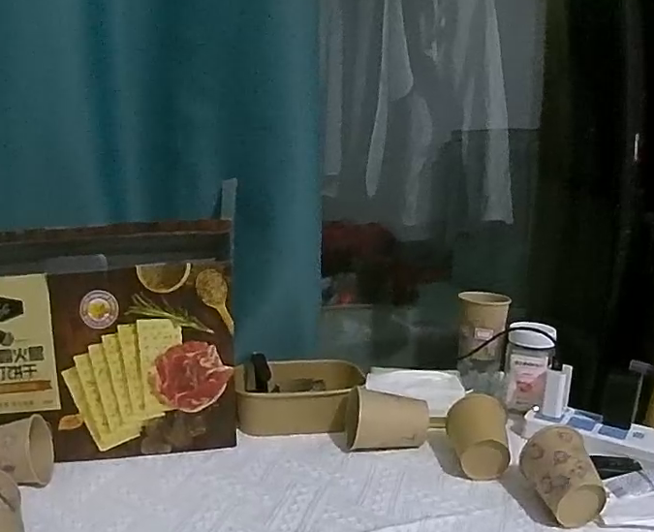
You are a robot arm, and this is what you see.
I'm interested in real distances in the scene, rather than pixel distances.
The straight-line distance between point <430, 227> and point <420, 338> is 26 centimeters.
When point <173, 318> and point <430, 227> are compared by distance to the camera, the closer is point <173, 318>.
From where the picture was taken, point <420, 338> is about 135 centimeters away.
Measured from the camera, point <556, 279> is 137 centimeters away.
